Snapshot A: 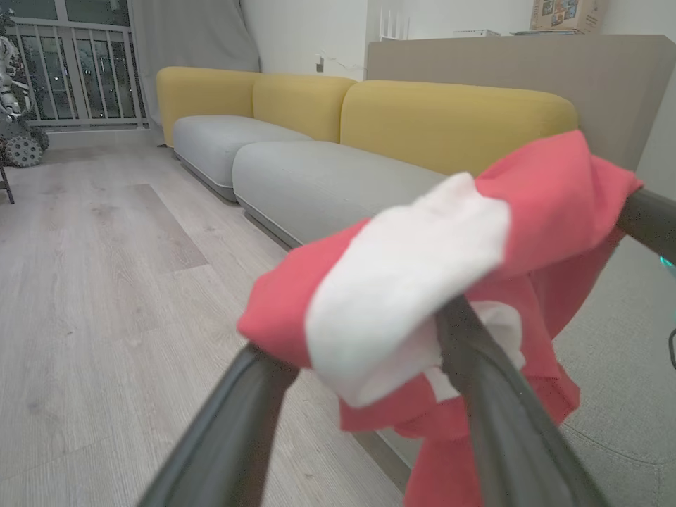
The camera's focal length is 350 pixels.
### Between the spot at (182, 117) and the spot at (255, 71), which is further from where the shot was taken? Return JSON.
{"result": "spot at (255, 71)"}

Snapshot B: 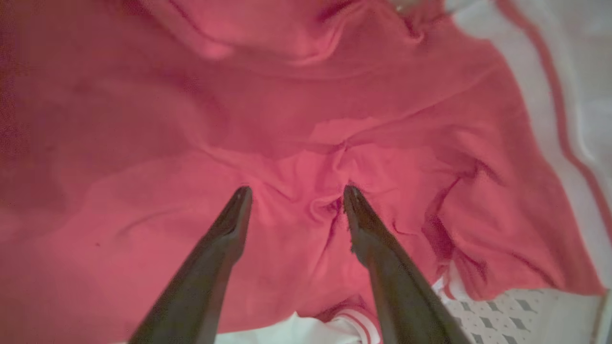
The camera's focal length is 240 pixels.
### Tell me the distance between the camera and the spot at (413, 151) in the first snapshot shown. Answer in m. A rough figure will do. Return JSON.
{"result_m": 1.5}

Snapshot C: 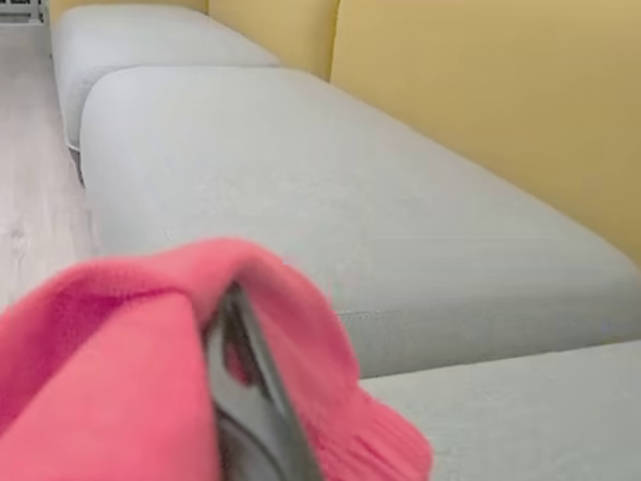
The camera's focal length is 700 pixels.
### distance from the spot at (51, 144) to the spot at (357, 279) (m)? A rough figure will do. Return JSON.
{"result_m": 1.6}

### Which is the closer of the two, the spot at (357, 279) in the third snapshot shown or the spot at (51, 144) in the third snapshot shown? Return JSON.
{"result": "spot at (357, 279) in the third snapshot shown"}

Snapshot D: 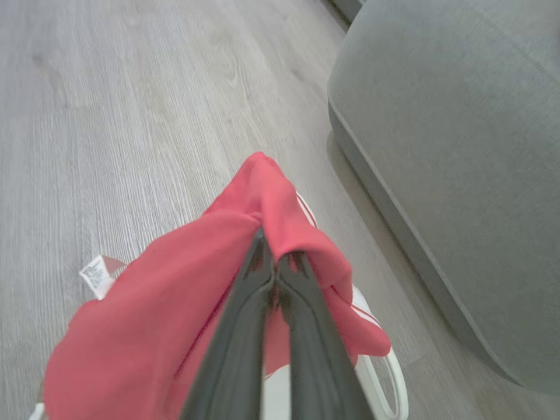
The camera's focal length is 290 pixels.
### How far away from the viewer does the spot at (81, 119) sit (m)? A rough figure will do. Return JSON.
{"result_m": 0.5}

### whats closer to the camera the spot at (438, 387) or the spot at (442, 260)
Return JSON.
{"result": "spot at (442, 260)"}

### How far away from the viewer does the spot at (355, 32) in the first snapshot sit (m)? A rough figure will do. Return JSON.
{"result_m": 2.1}

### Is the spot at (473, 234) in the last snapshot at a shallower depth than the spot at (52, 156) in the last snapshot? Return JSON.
{"result": true}

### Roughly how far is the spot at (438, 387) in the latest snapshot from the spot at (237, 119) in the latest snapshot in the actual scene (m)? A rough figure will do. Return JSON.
{"result_m": 0.6}

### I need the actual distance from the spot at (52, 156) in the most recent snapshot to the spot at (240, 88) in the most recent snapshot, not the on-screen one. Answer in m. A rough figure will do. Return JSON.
{"result_m": 0.4}

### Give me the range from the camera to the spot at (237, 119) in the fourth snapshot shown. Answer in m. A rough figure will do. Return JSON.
{"result_m": 0.6}

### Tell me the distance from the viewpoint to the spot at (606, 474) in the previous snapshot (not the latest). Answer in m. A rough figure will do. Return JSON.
{"result_m": 0.5}

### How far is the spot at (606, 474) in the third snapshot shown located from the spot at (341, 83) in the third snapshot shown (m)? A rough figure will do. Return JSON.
{"result_m": 1.3}

